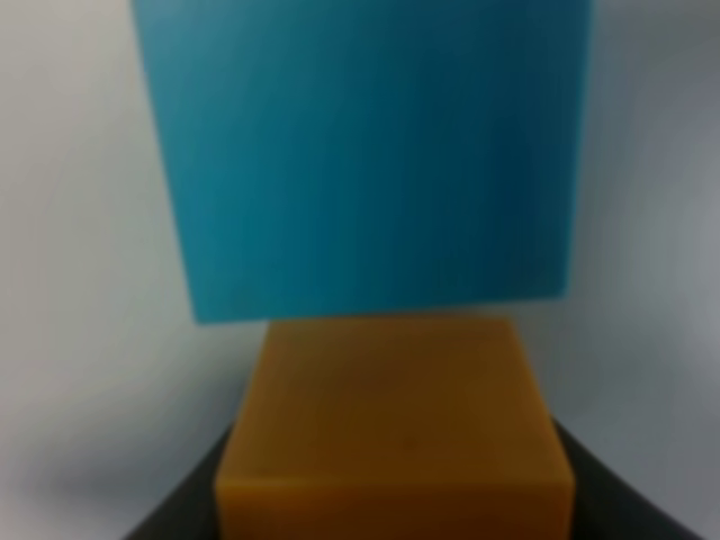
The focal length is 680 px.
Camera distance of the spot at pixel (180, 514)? The camera is 0.107 metres from the spot at pixel (180, 514).
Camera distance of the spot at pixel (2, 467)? The camera is 0.151 metres from the spot at pixel (2, 467).
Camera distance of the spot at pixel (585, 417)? The camera is 0.153 metres from the spot at pixel (585, 417).
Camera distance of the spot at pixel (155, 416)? The camera is 0.149 metres from the spot at pixel (155, 416).
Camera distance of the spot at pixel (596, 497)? The camera is 0.108 metres from the spot at pixel (596, 497).
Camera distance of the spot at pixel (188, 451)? The camera is 0.153 metres from the spot at pixel (188, 451).
